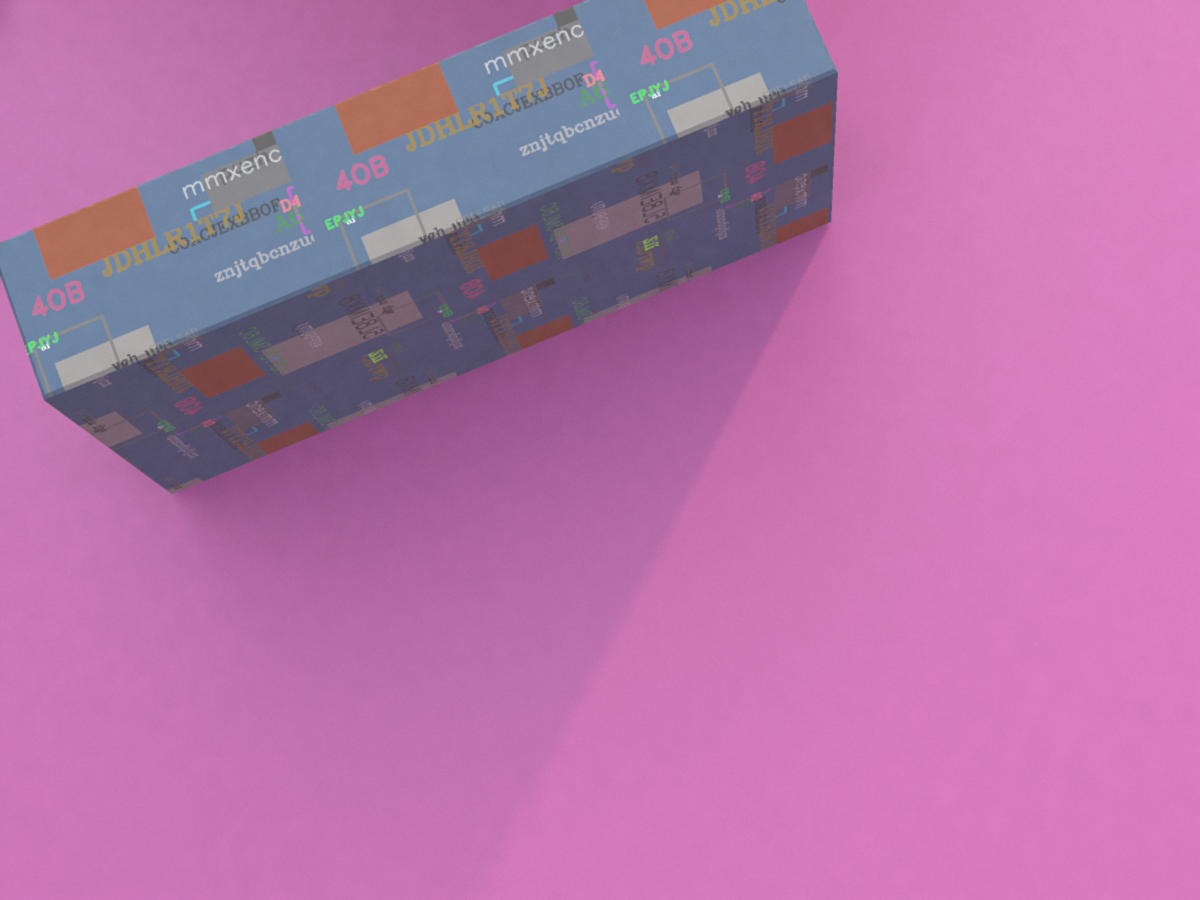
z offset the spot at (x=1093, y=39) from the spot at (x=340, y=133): 9.3 cm
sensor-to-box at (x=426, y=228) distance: 45.8 cm
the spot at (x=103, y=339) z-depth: 45.9 cm
